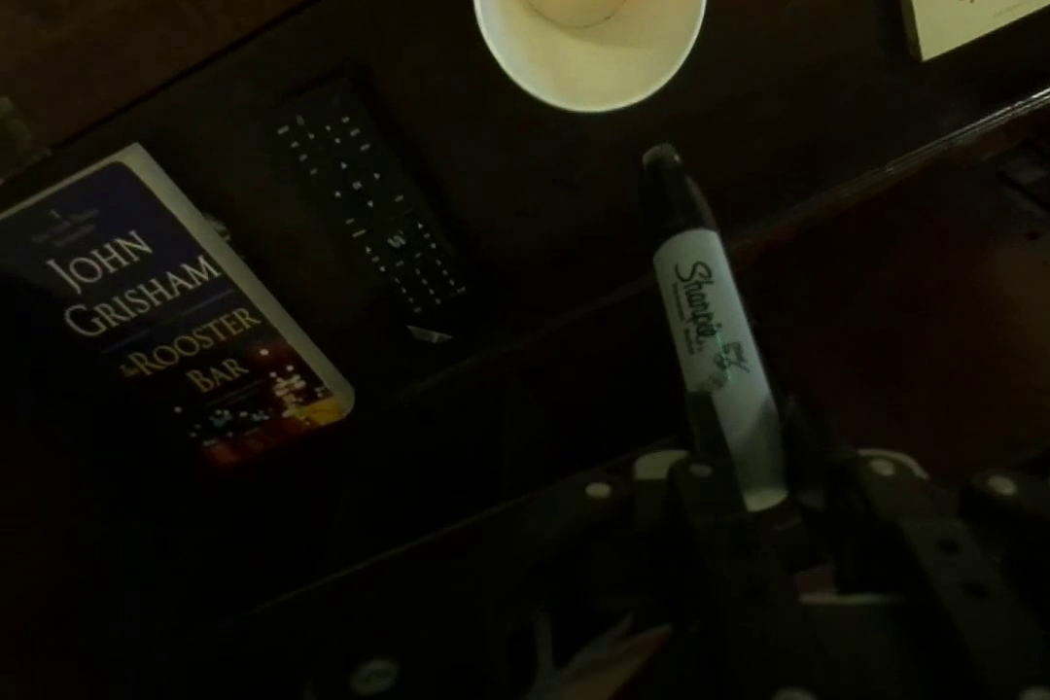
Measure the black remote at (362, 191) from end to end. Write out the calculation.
Physical size ≈ 15.4 cm
Endpoints: (301, 93), (450, 331)
Size in the image = √((450 − 301)² + (331 − 93)²) = 281 px
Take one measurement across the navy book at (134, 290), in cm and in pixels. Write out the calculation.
Physical size ≈ 18.9 cm
Endpoints: (47, 190), (271, 448)
Size in the image = √((271 − 47)² + (448 − 190)²) = 342 px
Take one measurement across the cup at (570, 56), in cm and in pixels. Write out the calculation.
Physical size ≈ 7.8 cm
Endpoints: (494, 56), (685, 56)
Size in the image = 685 − 494 = 191 px
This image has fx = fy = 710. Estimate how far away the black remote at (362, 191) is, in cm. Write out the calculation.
Distance from the camera = focal length × physical size / size in the image = 710 × 15.4 / 281 = 38.9 cm
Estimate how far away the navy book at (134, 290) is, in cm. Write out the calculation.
Distance from the camera = focal length × physical size / size in the image = 710 × 18.9 / 342 = 39.2 cm
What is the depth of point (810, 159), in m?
0.441
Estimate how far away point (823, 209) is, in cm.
45.9
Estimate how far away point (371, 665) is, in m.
0.083
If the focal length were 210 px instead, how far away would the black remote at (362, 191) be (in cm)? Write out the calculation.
Distance from the camera = focal length × physical size / size in the image = 210 × 15.4 / 281 = 11.5 cm
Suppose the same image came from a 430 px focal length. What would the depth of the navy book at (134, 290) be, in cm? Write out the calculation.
Distance from the camera = focal length × physical size / size in the image = 430 × 18.9 / 342 = 23.8 cm
